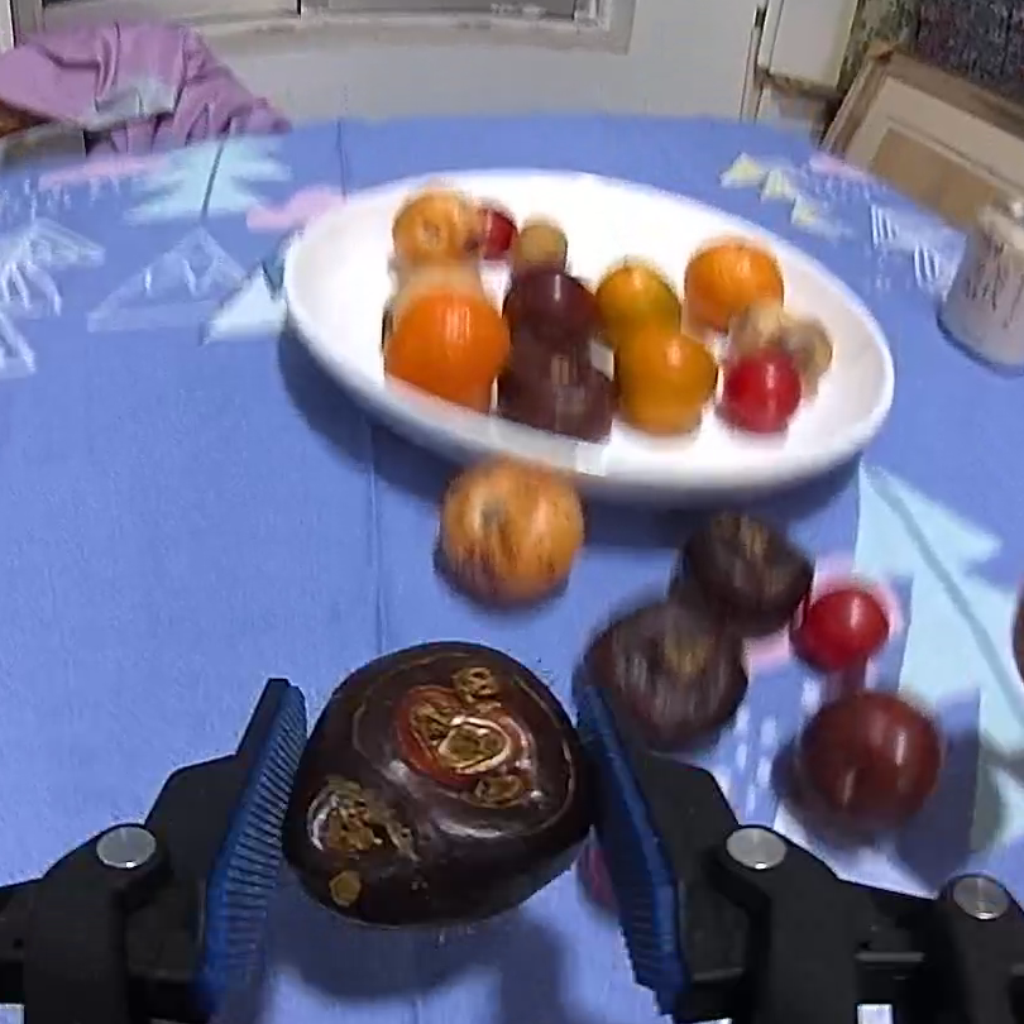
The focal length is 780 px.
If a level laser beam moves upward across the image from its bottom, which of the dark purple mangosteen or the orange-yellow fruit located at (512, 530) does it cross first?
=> the dark purple mangosteen
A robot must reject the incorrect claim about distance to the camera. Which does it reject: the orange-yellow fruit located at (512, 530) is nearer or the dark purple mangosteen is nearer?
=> the orange-yellow fruit is nearer
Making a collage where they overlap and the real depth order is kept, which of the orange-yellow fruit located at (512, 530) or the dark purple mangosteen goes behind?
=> the orange-yellow fruit
